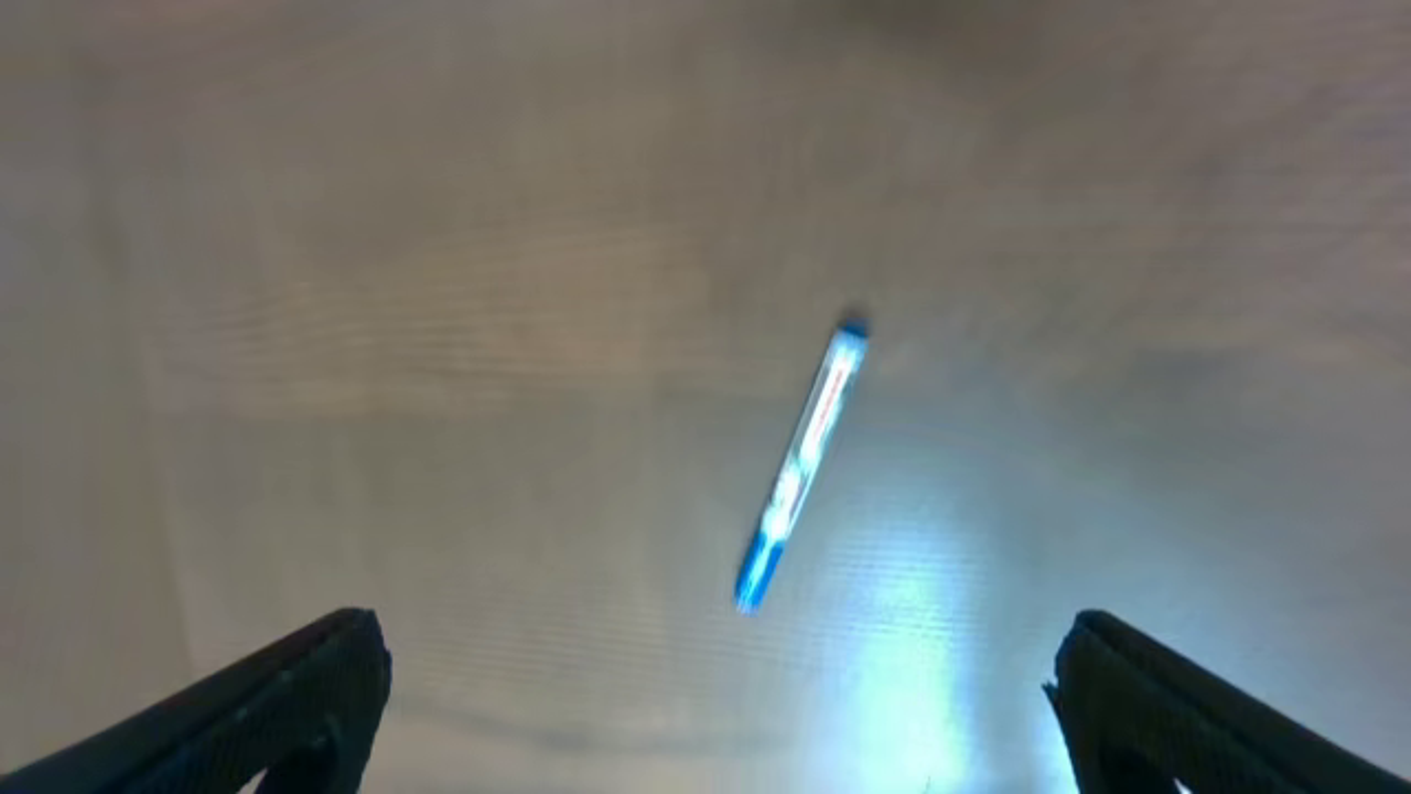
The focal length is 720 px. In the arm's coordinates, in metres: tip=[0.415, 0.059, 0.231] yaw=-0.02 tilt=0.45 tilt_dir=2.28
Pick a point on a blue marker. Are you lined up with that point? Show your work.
Blue marker: pixel (841, 367)
Where the gripper would land: (876, 412)
Error right in the picture: about -0.015 m
Error up in the picture: about 0.021 m
Picture right, in the arm's axes = (cos(yaw), sin(yaw)) = (cos(-0.02), sin(-0.02)) = (1.000, -0.020)
Picture up, in the arm's axes = (-sin(yaw), cos(yaw)) = (0.020, 1.000)
Move = error right * picture right + error up * picture up = -0.015 * (1.000, -0.020) + 0.021 * (0.020, 1.000) = (-0.015, 0.021) m
Target = tip + move = (0.415, 0.059) + (-0.015, 0.021) = (0.400, 0.080) m
Distance to move = sqrt((-0.015)^2 + 0.021^2) = 0.026 m
Lined up (within 0.02 m)? 0.026 >= 0.02, so no
